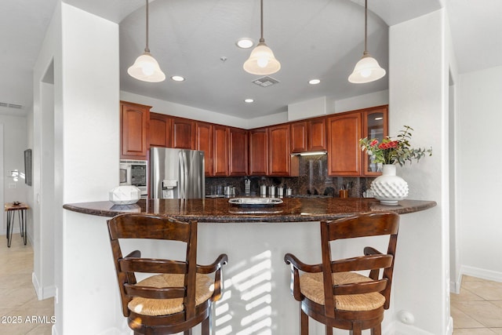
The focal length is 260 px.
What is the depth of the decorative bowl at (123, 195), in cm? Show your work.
Endpoints: (109, 195), (140, 195)
Physical size: about 19.7 cm
Apparent size = 140 - 109 = 31 px
Depth = focal length * physical size / apparent size = 260 * 19.7 / 31 = 165.2 cm
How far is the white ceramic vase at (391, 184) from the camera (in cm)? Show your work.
Endpoints: (389, 164), (389, 205)
Physical size: about 26.2 cm
Apparent size = 205 - 164 = 41 px
Depth = focal length * physical size / apparent size = 260 * 26.2 / 41 = 166.1 cm
